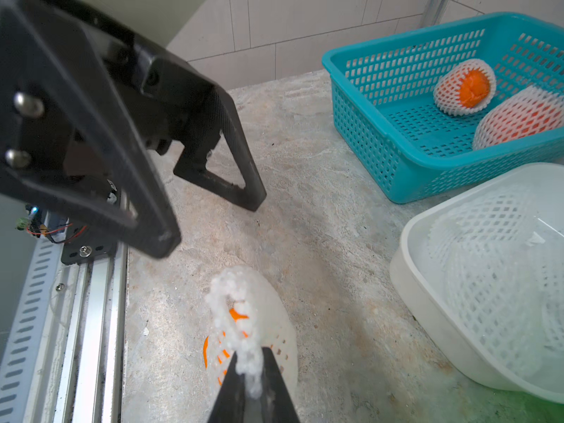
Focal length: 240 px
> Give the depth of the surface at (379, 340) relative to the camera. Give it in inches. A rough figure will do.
About 10 in.
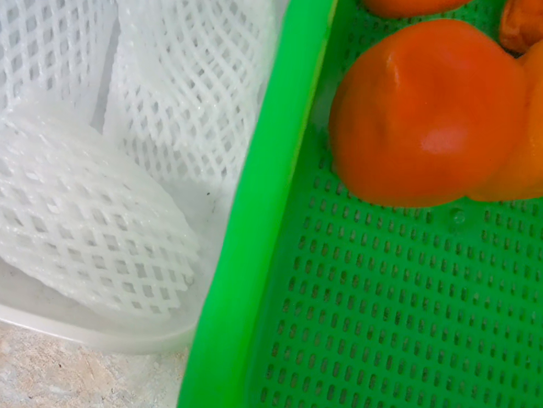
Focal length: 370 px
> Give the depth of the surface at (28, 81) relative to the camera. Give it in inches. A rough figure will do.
About 6 in.
